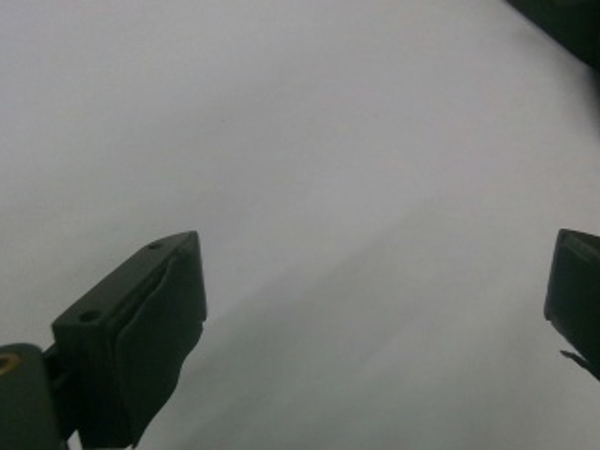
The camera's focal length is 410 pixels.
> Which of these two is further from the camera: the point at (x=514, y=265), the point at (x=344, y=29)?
The point at (x=344, y=29)
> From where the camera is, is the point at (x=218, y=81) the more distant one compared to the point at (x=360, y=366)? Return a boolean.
True
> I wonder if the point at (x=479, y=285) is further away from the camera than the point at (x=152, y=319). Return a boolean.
True
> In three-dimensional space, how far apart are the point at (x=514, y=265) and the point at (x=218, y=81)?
Approx. 13.7 cm
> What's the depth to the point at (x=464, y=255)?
Approx. 14.1 cm
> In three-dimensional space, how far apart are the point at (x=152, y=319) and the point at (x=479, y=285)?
Approx. 10.8 cm
